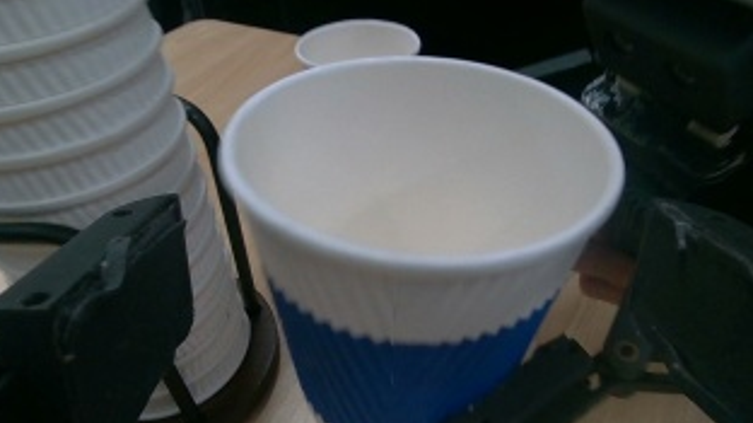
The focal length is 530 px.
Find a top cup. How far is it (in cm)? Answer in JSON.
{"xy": [341, 42], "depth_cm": 35.9}
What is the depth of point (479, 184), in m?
0.136
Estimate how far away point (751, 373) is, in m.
0.066
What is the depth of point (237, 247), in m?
0.243
